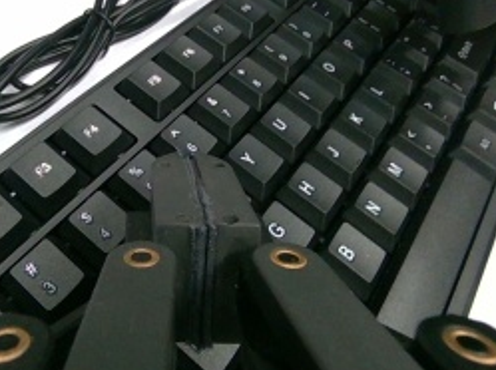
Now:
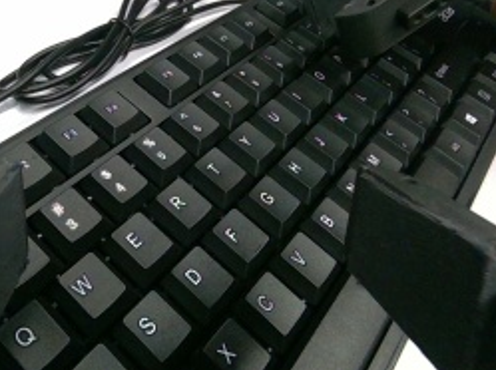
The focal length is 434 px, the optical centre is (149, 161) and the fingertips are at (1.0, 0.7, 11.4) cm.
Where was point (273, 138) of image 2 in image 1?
[280, 151]
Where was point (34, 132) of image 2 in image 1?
out of view
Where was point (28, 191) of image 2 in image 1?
out of view
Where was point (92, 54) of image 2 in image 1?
[68, 54]
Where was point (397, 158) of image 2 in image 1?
[422, 164]
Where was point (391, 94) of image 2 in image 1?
[410, 83]
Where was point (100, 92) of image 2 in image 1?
[76, 110]
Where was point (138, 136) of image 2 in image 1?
[122, 163]
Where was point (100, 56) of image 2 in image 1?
[77, 56]
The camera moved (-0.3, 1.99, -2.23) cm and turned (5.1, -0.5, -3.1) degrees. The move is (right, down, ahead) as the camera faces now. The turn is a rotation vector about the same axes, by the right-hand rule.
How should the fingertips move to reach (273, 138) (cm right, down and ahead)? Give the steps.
Same point in image 1: (280, 151)
Lens distortion: small
Without the rotation = (280, 151) rotated by (-5.1, 0.5, 3.1) degrees = (284, 197)
Shift in y = 197 - 138 = 59 px
Pixels from centre = 197 - 161 = 36 px
Depth = (focal length * move down - pixels from centre * move ahead) / shift = (434 * 1.99 - 36 * (-2.23)) / 59 = (863.66 - (-80.28)) / 59 = 943.94 / 59 = 16.0 cm
Right of the camera = (x - centre x) * depth / focal length = (273 - 149) * 16.0 / 434 = 4.6 cm
Down from the camera = (y - centre y) * depth / focal length = (138 - 161) * 16.0 / 434 = -0.8 cm
Offset = (right, down, depth) - fingertips = (4.6, -0.8, 16.0) - (1.0, 0.7, 11.4) = (3.6, -1.5, 4.6) cm
Is that point where the fingertips would close? no
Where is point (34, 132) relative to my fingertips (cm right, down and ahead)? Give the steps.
Same point in image 1: out of view, so can't triangulate
Depth by eye ~ 14.3 cm
Right of the camera = (x - centre x) * depth / focal length = (34 - 149) * 14.3 / 434 = -3.8 cm
Down from the camera = (y - centre y) * depth / focal length = (132 - 161) * 14.3 / 434 = -1.0 cm
Offset = (right, down, depth) - fingertips = (-3.8, -1.0, 14.3) - (1.0, 0.7, 11.4) = (-4.8, -1.7, 2.9) cm
Is that point where the fingertips would close? no
